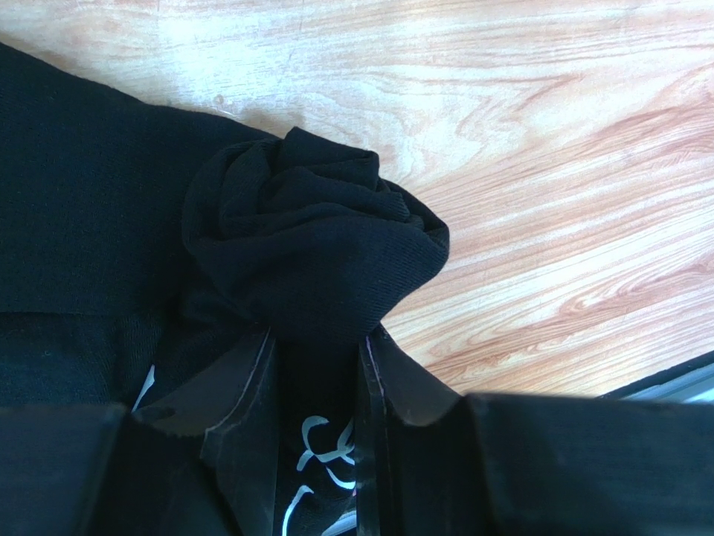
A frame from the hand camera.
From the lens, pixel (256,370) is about 10 cm away.
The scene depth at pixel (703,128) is 24 cm.
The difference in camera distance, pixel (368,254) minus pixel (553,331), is -14 cm.
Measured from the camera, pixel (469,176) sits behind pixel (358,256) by 8 cm.
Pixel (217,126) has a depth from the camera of 14 cm.
